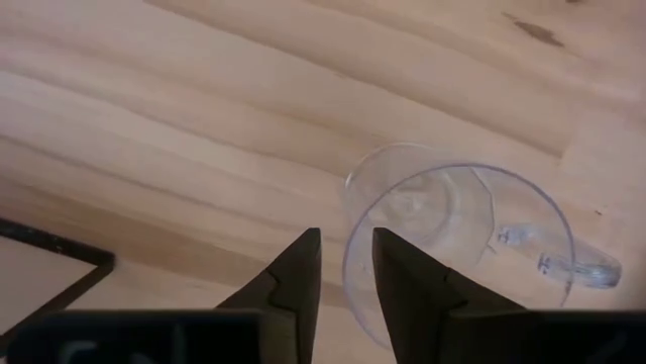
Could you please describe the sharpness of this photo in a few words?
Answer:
Slightly soft and blurry
To get my fingers lined up with the handle at (565,268), which way and how far do I move sideways in m? Format: JSON Use signs: + is right.
Answer:
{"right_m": 0.141}
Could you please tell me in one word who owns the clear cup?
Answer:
Unknown
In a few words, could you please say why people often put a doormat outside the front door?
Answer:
To wipe dirt off shoes
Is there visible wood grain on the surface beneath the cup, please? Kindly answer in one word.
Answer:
Yes
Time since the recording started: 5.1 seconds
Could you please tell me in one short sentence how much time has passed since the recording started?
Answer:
5.1 seconds have passed since the recording started.
